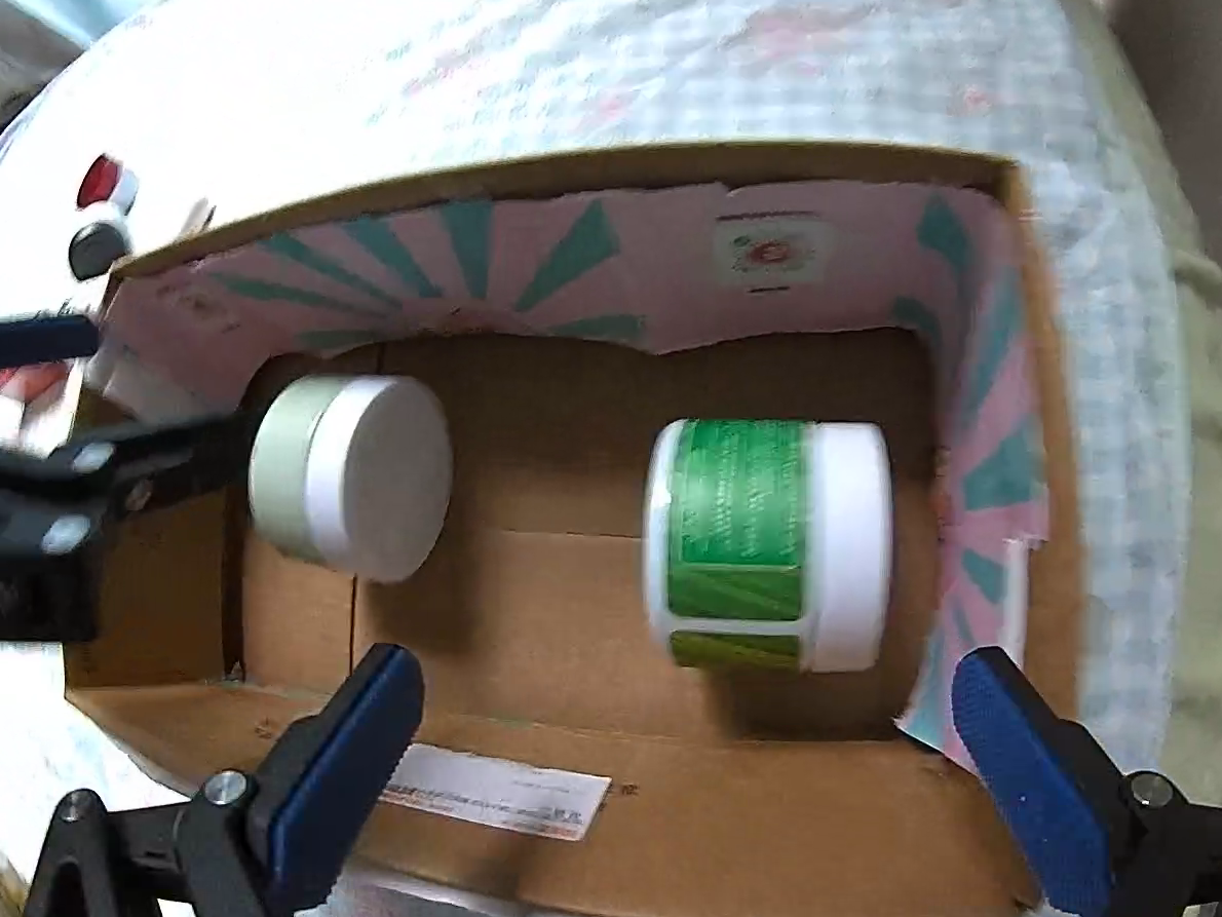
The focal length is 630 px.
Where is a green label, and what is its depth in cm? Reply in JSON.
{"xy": [735, 473], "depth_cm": 14.7}
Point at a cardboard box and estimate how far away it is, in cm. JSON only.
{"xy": [764, 803], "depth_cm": 14.5}
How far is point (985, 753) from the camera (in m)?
0.092
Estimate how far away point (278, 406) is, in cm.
17.5
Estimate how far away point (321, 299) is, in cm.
19.5
